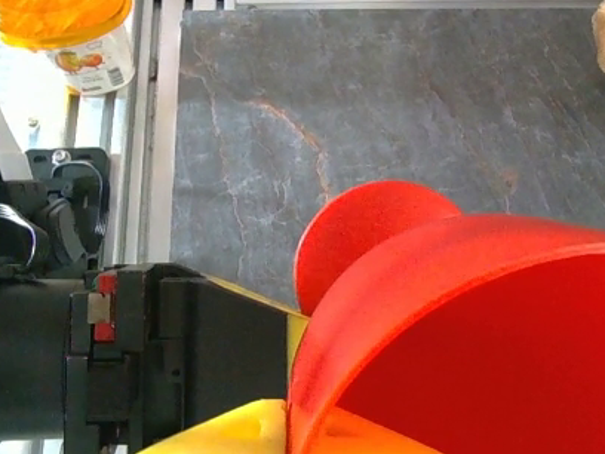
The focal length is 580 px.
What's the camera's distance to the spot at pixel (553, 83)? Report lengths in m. 0.500 m
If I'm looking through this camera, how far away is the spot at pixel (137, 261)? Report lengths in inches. 17.5 in
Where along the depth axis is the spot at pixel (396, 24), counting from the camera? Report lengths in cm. 51.6 cm
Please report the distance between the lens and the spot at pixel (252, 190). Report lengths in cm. 46.0 cm
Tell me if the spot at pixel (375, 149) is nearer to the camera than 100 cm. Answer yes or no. yes
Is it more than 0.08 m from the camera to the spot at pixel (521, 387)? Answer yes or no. yes
